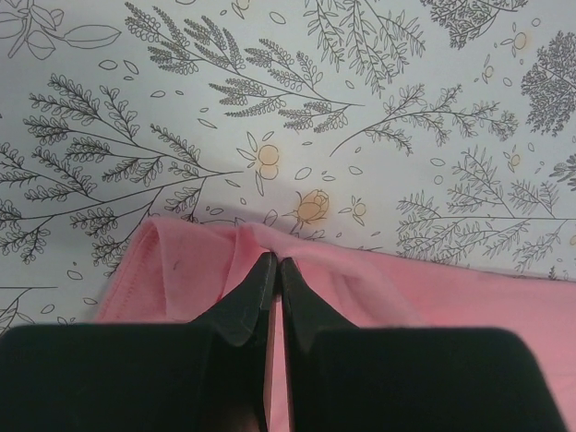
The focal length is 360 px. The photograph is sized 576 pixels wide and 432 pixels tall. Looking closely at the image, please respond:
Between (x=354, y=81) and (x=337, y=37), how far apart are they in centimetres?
2.2

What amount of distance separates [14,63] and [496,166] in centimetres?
25.9

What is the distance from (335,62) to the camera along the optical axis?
6.95 inches

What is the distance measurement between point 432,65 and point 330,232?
0.105m

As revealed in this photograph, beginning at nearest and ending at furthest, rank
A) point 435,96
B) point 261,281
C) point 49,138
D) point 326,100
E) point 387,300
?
1. point 261,281
2. point 49,138
3. point 326,100
4. point 435,96
5. point 387,300

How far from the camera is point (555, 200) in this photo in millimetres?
265

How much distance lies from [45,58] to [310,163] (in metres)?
0.122

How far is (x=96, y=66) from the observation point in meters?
0.143

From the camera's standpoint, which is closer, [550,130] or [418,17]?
[418,17]

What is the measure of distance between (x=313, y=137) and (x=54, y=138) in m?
0.115

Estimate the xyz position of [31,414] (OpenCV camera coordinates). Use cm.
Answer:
(-2.1, 1.6, 2.9)

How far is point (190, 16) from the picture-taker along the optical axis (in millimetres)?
149

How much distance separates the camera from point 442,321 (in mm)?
263

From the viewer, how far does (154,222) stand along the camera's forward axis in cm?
16.4

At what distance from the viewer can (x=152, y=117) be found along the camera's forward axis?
15.6 cm

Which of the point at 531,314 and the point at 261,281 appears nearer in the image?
the point at 261,281

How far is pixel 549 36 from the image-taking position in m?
0.217

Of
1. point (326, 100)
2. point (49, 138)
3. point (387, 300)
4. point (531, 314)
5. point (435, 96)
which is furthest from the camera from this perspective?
point (531, 314)

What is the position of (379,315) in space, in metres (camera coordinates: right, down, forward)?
(0.059, 0.064, 0.234)

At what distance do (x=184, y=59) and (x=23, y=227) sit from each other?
0.326ft

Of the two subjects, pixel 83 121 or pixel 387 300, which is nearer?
pixel 83 121

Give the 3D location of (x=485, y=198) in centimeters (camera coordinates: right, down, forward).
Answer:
(13.0, -1.2, 24.0)

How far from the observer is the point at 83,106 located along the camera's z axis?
0.476ft
